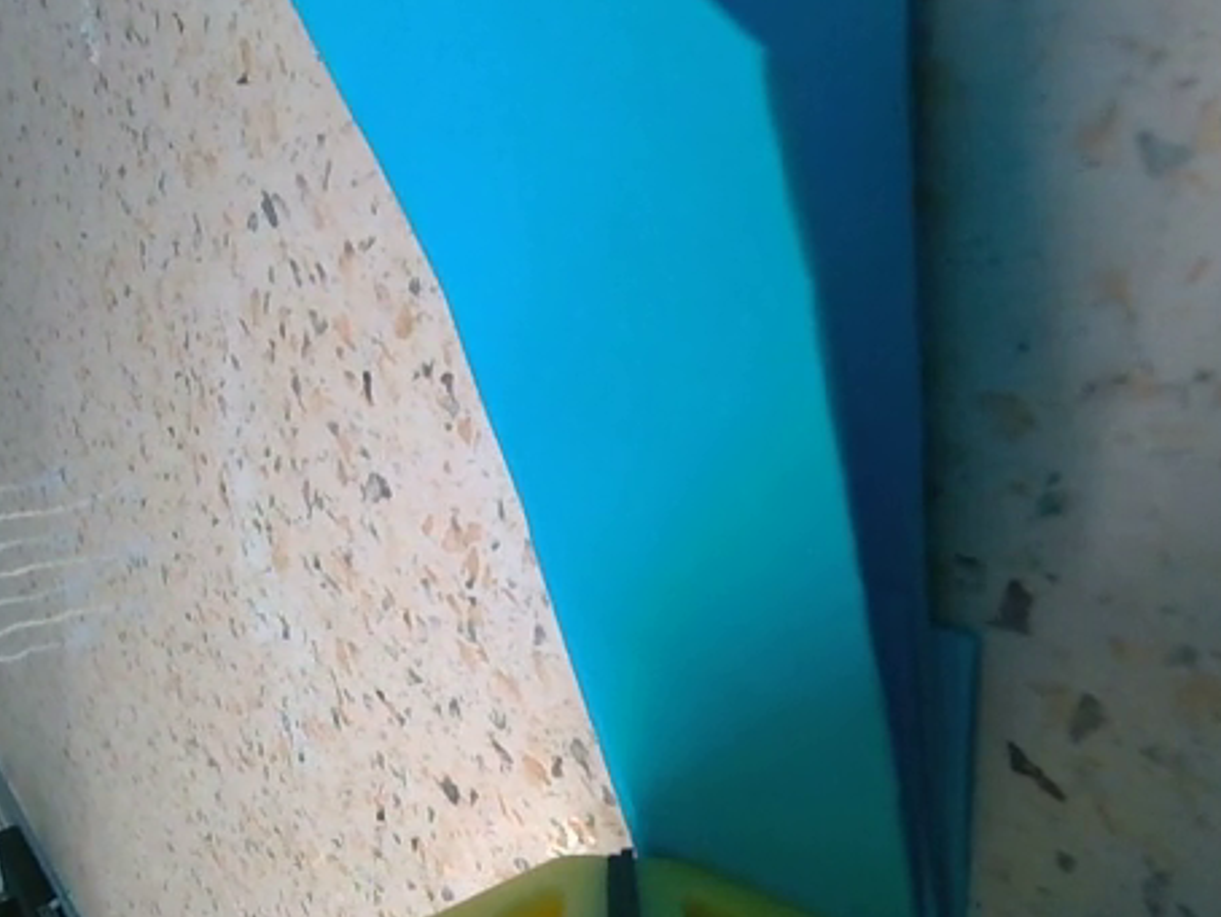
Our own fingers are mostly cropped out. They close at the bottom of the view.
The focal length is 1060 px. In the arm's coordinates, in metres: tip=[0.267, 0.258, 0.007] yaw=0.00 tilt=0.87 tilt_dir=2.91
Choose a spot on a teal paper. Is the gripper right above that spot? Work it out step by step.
Teal paper: at (619, 82)
Going straight down, the gripper lands at: (664, 896)
Gap right in the picture ≈ 0.003 m
Gap up in the picture ≈ 0.068 m
Picture right, in the arm's axes = (cos(yaw), sin(yaw)) = (cos(0.00), sin(0.00)) = (1.000, 0.000)
Picture up, in the arm's axes = (-sin(yaw), cos(yaw)) = (0.000, 1.000)
Move = gap right * picture right + gap up * picture up = 0.003 * (1.000, 0.000) + 0.068 * (0.000, 1.000) = (0.003, 0.068) m
New position = tip + move = (0.267, 0.258) + (0.003, 0.068) = (0.270, 0.326) m
Distance to move = sqrt(0.003^2 + 0.068^2) = 0.068 m
Lined up (within 0.02 m)? 0.068 >= 0.02, so no
